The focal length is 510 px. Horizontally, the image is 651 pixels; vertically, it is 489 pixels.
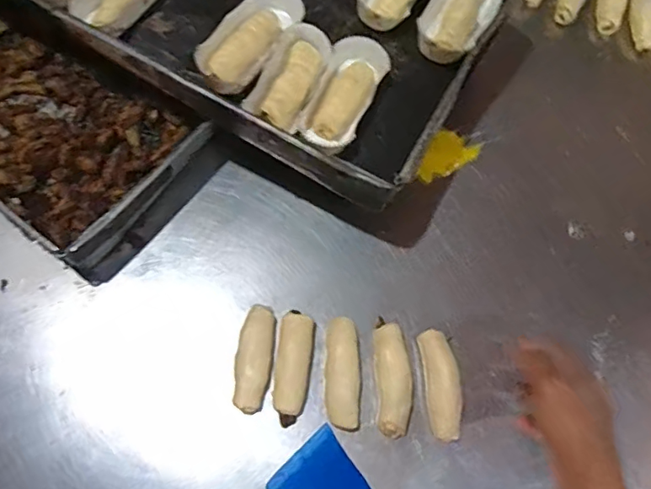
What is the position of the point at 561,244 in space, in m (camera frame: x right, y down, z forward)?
(0.265, 0.000, 0.596)

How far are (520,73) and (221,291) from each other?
48.2 cm

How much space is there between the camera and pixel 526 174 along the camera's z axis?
630mm

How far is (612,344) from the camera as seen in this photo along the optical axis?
55.2 cm

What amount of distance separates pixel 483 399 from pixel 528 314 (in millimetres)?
111

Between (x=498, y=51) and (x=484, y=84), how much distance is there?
6.4cm

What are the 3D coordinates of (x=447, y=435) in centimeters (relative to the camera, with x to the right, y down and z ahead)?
(11.6, 18.2, 49.5)

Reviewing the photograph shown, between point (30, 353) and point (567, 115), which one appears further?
point (567, 115)

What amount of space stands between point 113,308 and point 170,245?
91mm

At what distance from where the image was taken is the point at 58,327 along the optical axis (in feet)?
1.710

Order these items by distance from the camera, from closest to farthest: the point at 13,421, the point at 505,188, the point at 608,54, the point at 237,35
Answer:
the point at 13,421
the point at 237,35
the point at 505,188
the point at 608,54

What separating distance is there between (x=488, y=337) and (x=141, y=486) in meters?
0.382

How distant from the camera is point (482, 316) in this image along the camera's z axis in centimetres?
56.2

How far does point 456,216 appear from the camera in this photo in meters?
0.598

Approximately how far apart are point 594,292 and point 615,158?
7.38 inches

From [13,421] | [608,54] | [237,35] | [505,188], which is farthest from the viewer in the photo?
[608,54]

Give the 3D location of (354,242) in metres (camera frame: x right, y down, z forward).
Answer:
(0.033, -0.002, 0.582)

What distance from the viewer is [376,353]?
0.512 metres

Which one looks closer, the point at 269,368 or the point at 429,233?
the point at 269,368

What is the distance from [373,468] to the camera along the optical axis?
487 mm

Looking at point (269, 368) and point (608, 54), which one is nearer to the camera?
point (269, 368)

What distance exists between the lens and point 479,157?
0.628 meters

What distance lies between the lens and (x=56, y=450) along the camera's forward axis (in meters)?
0.484
